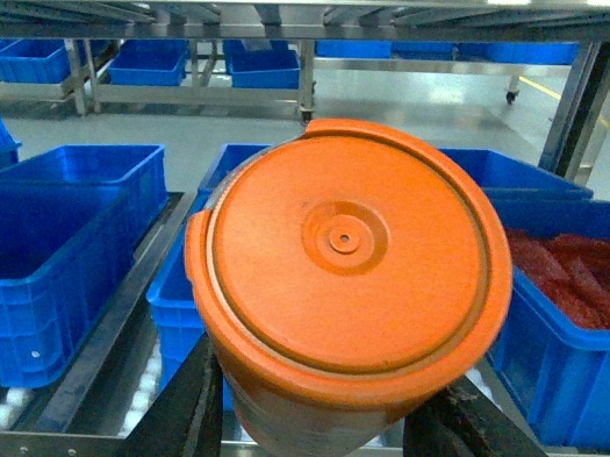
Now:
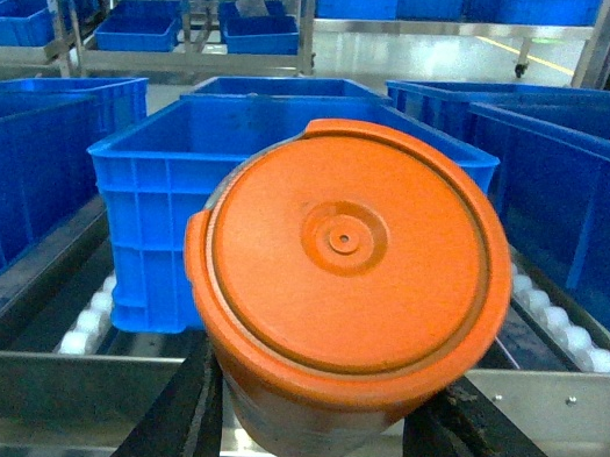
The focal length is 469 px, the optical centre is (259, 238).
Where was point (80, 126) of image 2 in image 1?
[118, 218]
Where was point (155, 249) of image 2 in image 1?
hidden
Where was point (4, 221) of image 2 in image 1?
[72, 318]
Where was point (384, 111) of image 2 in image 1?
hidden
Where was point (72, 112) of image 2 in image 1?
[113, 210]
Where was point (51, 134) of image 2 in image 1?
[100, 236]
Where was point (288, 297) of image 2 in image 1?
moved
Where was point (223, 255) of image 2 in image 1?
moved
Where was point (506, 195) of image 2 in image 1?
hidden
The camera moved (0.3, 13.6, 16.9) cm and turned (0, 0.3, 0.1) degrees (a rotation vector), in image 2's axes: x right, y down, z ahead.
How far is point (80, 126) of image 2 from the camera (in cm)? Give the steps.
Match in image 1: (118, 218)
Lens distortion: small
Corrected for the turn = (118, 218) rotated by (0, -0.3, -0.1) degrees = (115, 218)
Shift in y = 218 - 126 = 92 px
Pixels from centre = 218 - 238 = -20 px
Depth = (focal length * move down - pixels from centre * move ahead) / shift = (469 * 13.6 - (-20) * 16.9) / 92 = (6378.4 - (-338)) / 92 = 6716.4 / 92 = 73.0 cm
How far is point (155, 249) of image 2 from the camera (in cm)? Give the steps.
Match in image 1: hidden, so can't triangulate
Depth by eye ~ 37.8 cm
